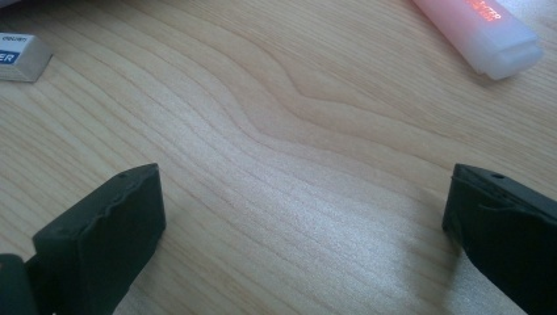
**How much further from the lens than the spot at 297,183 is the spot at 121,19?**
Around 1.6 in.

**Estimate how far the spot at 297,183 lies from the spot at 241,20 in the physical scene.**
Around 3.6 in.

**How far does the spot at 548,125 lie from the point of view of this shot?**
Around 4.5 in.

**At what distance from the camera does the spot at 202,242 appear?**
Around 3.7 in.

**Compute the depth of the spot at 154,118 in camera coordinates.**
Around 4.5 in.

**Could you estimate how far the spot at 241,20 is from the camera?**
Around 5.6 in.

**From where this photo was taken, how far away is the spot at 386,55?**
Around 5.1 in.

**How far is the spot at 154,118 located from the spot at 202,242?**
Around 2.2 in.

